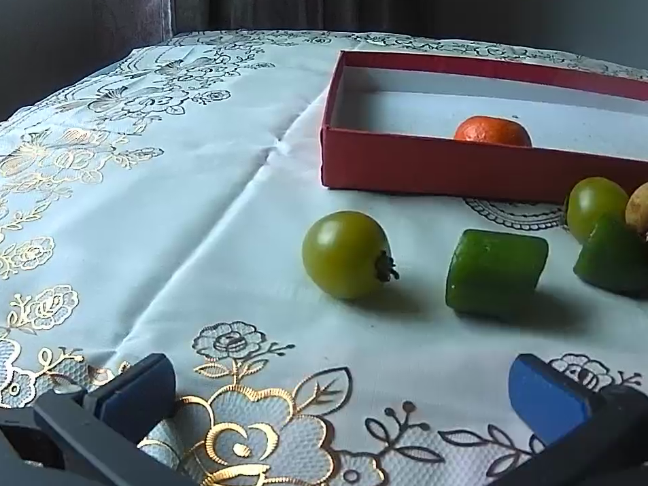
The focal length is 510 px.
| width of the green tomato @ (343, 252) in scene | 3.3 centimetres |
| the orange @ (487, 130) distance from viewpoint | 26.0 centimetres |
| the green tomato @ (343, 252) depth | 18.2 centimetres |
